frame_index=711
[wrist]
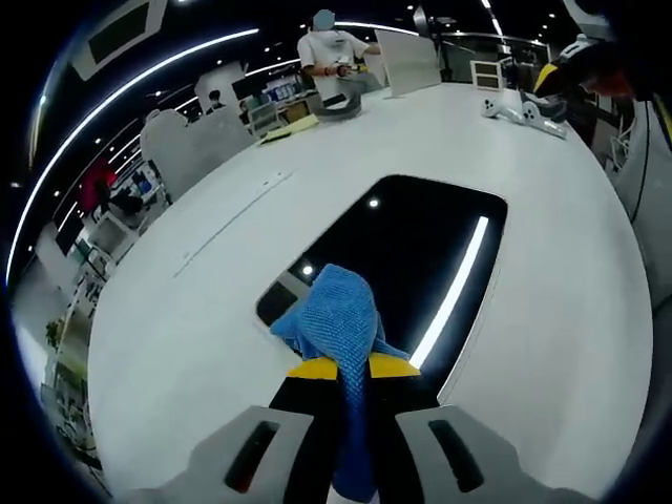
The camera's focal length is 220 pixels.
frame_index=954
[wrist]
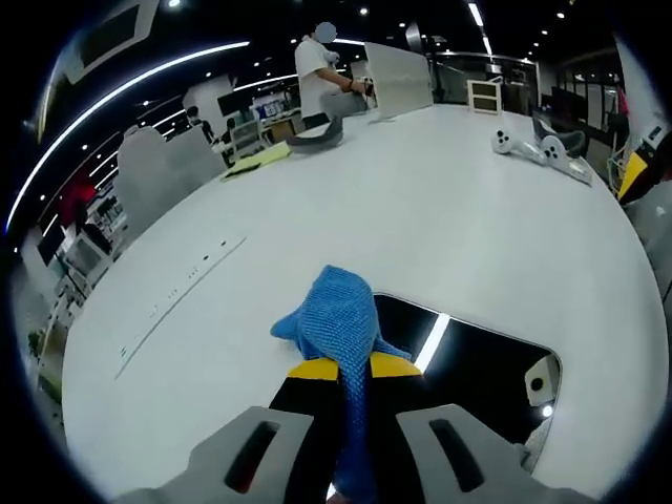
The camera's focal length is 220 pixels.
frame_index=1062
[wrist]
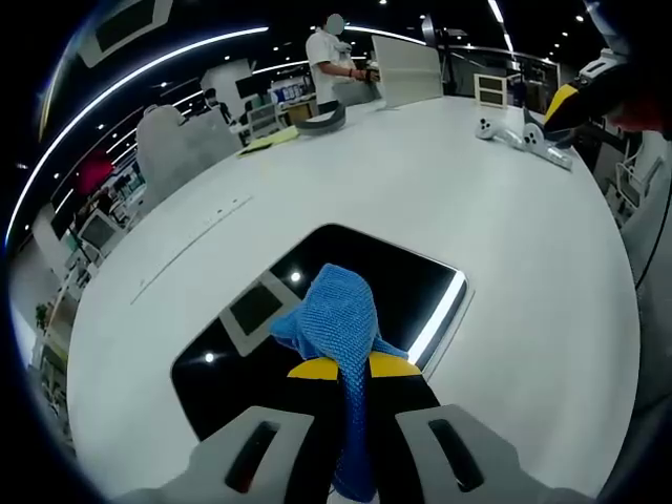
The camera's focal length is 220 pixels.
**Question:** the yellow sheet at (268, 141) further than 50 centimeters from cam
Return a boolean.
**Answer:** true

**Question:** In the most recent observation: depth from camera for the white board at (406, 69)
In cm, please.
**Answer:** about 76.9 centimeters

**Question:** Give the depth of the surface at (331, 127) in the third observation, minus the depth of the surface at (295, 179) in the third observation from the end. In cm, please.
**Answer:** 22.3 centimeters

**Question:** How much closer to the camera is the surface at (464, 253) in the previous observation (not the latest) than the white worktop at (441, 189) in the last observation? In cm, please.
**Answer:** 7.4 centimeters

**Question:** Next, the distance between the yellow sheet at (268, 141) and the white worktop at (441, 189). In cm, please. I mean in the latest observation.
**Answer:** about 72.6 centimeters

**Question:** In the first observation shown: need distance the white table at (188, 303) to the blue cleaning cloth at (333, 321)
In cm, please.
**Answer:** about 22.6 centimeters

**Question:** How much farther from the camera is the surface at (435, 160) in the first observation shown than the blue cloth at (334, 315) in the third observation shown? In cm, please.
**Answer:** 17.4 centimeters

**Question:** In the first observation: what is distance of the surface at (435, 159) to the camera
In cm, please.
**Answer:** about 29.1 centimeters

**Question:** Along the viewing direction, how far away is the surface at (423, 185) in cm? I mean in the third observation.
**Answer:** about 27.0 centimeters

